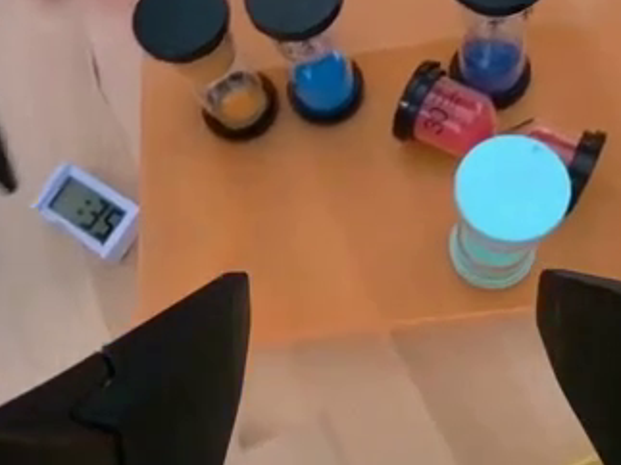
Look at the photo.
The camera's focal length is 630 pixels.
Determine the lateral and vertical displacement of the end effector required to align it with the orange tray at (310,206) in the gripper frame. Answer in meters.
Left 0.03 meters / down 0.08 meters.

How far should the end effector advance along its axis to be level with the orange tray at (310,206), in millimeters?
235 millimeters.

